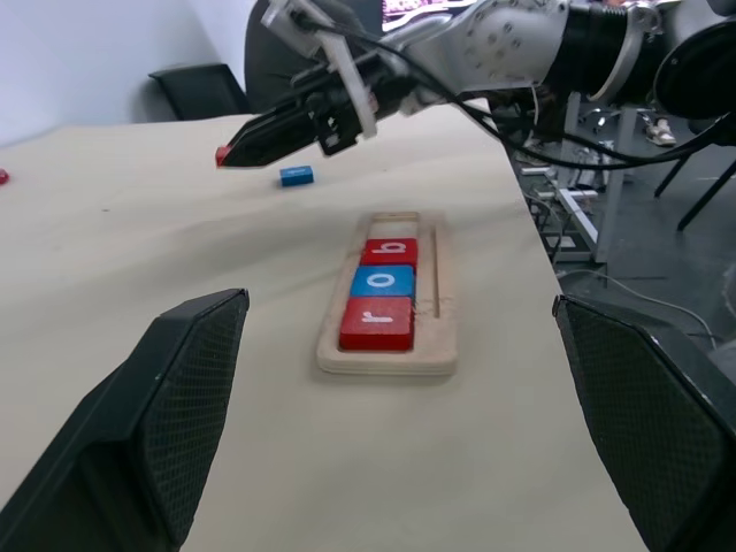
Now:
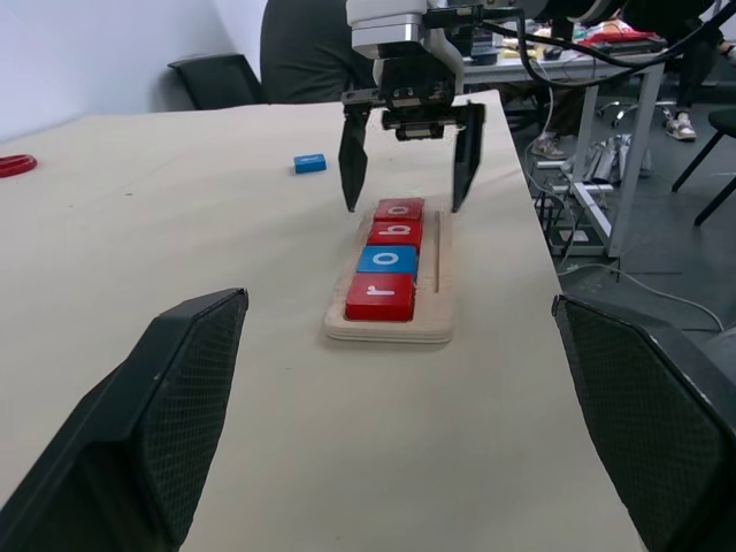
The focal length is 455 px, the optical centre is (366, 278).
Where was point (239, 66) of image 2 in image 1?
[223, 75]
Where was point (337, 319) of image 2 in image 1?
[330, 350]
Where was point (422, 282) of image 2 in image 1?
[421, 306]
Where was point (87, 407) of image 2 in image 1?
on the gripper
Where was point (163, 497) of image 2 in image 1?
on the gripper
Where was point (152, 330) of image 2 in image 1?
on the gripper
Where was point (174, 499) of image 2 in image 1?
on the gripper
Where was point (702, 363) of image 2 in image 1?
on the gripper
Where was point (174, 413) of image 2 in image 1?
on the gripper
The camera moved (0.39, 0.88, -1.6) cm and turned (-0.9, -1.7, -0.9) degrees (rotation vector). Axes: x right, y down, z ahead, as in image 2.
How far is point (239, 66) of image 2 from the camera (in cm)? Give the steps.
Match in image 1: (223, 75)
Lens distortion: small
Corrected for the turn = (223, 75) rotated by (0.9, 1.7, 0.9) degrees = (240, 66)
Shift in x = 240 − 239 = 1 px, too small to triangulate
Depth by eye ≈ 107.2 cm
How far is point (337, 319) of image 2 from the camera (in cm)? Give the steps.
Match in image 1: (330, 350)
Lens distortion: small
Corrected for the turn = (330, 350) rotated by (0.9, 1.7, 0.9) degrees = (343, 342)
Shift in y = 342 − 319 = 23 px
Pixels from centre = 342 − 278 = 64 px
Depth = (focal length × move down − pixels from centre × move ahead) ÷ shift = (455 × 0.88 − 64 × (-1.6)) ÷ 23 = (400.4 − (-102.4)) ÷ 23 = 502.8 ÷ 23 = 21.9 cm
